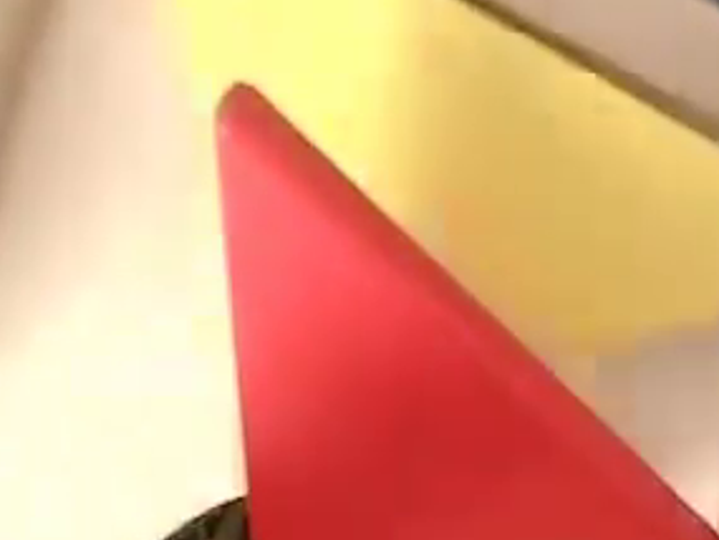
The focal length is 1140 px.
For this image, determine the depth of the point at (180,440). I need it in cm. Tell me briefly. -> The point at (180,440) has a depth from the camera of 14.7 cm.
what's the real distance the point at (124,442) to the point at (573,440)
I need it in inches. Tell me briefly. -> The distance of the point at (124,442) from the point at (573,440) is about 2.7 in.
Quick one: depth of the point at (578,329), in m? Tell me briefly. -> From the lens, the point at (578,329) is about 0.129 m away.
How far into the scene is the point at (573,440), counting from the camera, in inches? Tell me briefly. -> The point at (573,440) appears at a camera distance of 3.9 in.
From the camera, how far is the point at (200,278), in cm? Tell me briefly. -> In camera coordinates, the point at (200,278) has a depth of 13.9 cm.
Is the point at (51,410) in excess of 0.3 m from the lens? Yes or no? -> no
